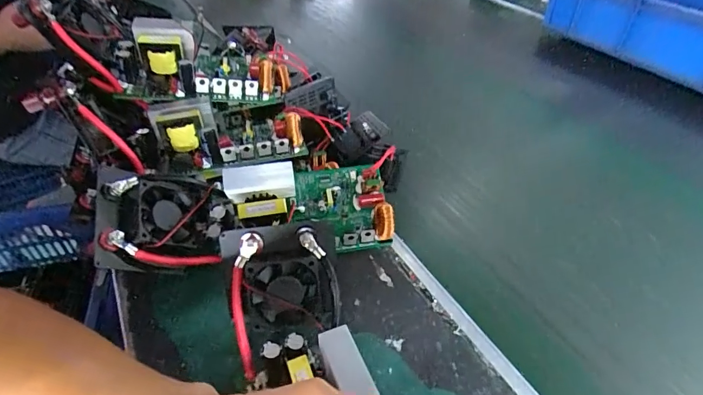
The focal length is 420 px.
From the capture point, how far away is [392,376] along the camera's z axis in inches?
14.05

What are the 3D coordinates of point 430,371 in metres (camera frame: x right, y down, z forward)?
(0.067, 0.149, 0.359)

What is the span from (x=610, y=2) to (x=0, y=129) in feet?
4.518

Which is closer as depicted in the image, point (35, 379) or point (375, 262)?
point (35, 379)

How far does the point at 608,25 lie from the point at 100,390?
1033 mm

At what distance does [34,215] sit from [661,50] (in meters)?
1.477

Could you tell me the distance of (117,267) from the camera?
1.230 ft

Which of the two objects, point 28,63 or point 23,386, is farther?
point 28,63

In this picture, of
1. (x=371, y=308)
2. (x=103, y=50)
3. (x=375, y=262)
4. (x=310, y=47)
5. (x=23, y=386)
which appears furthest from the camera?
(x=310, y=47)

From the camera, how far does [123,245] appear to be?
0.374 meters

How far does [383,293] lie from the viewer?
0.423 m

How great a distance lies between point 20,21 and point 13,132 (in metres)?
0.695

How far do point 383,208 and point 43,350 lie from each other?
0.993 ft

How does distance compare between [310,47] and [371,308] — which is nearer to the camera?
[371,308]

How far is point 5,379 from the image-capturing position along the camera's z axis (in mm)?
270

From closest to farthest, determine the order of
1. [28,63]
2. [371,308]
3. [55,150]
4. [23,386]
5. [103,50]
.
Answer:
[23,386], [371,308], [103,50], [28,63], [55,150]

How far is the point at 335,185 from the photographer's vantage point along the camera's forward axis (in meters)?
0.481

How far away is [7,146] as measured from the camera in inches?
40.56

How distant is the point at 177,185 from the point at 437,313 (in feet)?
0.948

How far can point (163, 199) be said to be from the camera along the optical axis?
41.0 centimetres

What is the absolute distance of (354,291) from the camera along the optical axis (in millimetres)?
422

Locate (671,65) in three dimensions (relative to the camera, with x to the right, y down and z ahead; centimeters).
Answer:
(64.8, -26.8, 85.2)

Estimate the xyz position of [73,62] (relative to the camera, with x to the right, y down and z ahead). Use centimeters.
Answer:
(-32.1, -15.6, 48.8)
